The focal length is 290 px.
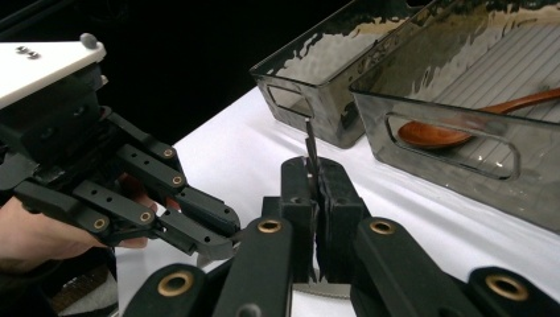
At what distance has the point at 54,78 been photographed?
0.464 ft

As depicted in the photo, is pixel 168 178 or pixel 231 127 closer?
pixel 168 178

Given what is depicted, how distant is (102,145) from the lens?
17.5cm

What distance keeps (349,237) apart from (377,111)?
158mm

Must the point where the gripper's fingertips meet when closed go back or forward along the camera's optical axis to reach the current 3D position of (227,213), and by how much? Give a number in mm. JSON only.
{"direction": "forward", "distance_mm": 48}

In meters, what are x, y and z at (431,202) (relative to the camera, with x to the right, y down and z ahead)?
(0.109, 0.032, 0.207)

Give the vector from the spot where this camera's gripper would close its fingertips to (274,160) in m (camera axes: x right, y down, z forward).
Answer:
(-0.015, -0.004, 0.224)

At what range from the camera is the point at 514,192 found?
0.16 meters

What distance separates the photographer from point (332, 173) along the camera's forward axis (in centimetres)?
9.1

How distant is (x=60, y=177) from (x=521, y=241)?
0.862 ft

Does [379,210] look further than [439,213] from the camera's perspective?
Yes

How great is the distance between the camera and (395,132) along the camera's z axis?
0.21m

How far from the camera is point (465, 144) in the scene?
0.741ft

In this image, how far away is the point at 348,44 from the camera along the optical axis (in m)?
0.44

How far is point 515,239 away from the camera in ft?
0.54

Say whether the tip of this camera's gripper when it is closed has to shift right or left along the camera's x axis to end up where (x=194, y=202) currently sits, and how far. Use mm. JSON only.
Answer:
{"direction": "left", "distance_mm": 57}

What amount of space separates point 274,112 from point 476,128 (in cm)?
26.8

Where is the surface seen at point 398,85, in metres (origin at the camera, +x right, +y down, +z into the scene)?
(0.106, -0.065, 0.255)

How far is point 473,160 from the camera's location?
213mm

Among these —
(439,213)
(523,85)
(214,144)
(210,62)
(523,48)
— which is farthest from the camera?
(210,62)

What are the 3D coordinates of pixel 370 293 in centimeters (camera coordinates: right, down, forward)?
(2.1, 3.1, 6.6)

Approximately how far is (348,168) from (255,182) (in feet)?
0.34

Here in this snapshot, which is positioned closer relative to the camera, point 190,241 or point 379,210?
point 190,241

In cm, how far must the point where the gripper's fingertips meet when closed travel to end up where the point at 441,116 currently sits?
10.5

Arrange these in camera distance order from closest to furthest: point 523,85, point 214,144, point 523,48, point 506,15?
point 523,85
point 523,48
point 506,15
point 214,144

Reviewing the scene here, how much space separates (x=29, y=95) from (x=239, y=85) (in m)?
0.76

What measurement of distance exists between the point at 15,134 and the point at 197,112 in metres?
0.75
